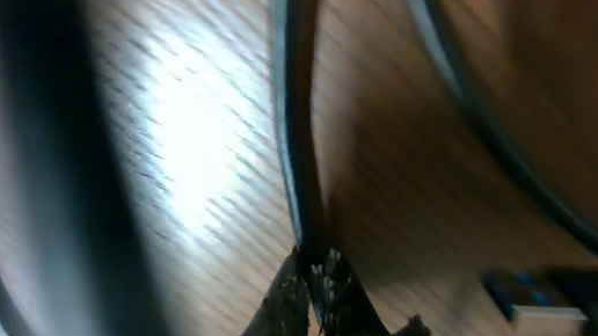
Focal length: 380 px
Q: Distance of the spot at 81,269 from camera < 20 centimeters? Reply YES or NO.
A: YES
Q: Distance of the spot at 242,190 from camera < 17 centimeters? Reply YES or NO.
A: YES
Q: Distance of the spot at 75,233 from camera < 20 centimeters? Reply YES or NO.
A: YES
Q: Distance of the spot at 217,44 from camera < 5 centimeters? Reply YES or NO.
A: NO
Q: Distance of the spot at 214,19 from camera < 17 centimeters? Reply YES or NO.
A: YES
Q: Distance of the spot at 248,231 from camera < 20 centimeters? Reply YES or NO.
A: YES
